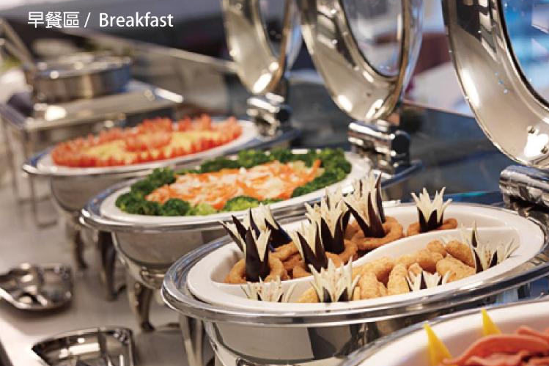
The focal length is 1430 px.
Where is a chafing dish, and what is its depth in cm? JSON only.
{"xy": [345, 323], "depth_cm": 140.1}
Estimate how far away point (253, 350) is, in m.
1.45
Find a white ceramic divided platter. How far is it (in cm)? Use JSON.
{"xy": [406, 215], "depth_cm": 174.6}
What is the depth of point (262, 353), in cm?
144.6
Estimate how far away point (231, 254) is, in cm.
167.6
